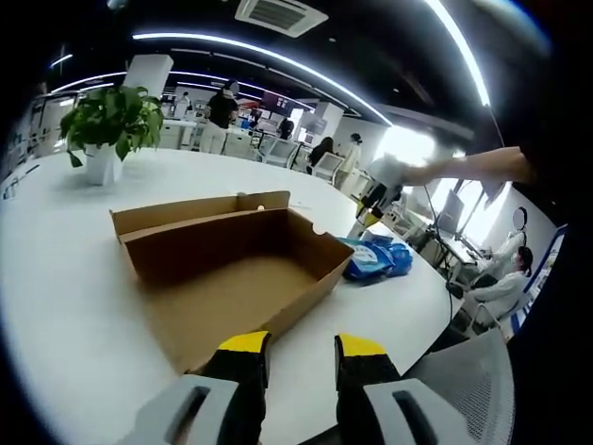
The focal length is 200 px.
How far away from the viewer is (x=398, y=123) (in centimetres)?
410.7

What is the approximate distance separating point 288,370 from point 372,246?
0.39m

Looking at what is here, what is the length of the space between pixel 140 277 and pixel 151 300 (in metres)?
0.04

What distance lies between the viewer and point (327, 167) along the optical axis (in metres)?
3.00

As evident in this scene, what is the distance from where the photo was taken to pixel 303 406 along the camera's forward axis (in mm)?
146

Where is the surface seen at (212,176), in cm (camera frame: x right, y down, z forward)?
(-29.1, -16.4, 63.9)

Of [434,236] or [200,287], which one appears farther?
[434,236]

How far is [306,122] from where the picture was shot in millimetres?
3313

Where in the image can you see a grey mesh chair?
(469, 374)

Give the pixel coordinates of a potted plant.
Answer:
(110, 124)

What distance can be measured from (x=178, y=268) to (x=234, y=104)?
103.46 inches

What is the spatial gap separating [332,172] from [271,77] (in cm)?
358.7

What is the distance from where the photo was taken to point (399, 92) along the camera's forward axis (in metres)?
3.04

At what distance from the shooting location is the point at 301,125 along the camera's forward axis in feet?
10.95

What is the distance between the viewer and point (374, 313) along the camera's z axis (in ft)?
1.07

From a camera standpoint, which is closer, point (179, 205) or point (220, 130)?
point (179, 205)

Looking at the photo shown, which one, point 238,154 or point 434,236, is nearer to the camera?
point 434,236

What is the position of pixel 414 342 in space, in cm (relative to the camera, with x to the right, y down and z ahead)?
(22.5, 22.3, 27.8)

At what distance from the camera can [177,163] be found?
2.158 ft

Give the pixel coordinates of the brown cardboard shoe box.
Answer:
[228, 271]

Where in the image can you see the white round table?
(58, 280)
